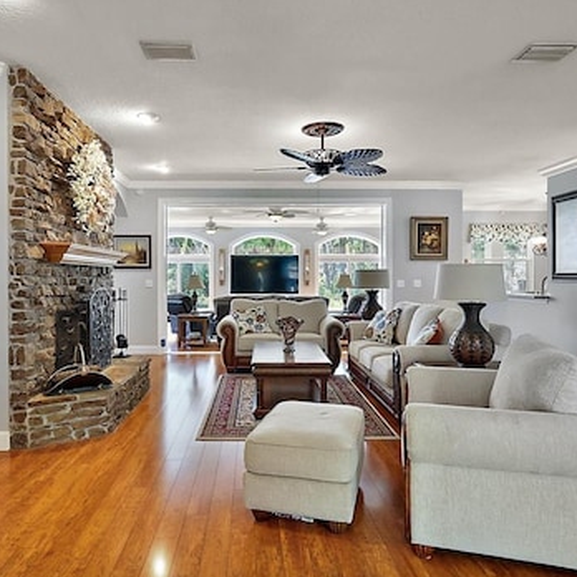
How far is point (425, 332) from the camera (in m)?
4.621
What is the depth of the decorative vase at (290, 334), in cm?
484.8
